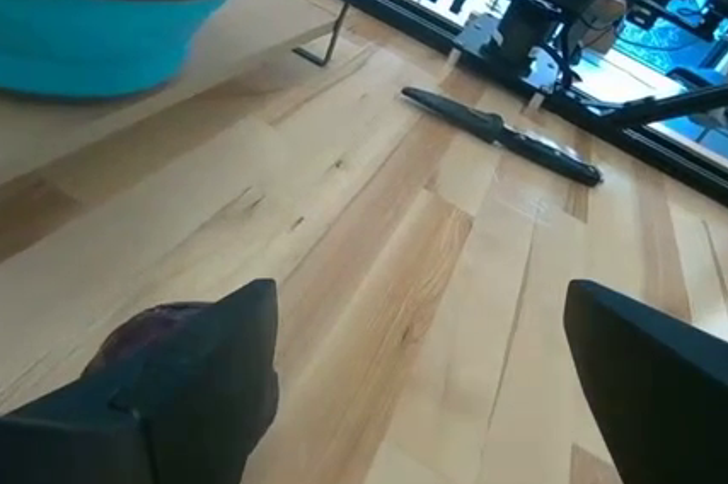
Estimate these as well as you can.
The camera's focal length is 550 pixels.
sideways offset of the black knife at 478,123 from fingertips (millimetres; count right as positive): 76
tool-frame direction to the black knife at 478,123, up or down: down
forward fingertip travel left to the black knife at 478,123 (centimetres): 41
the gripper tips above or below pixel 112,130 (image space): below
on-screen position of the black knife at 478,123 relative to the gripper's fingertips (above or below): above
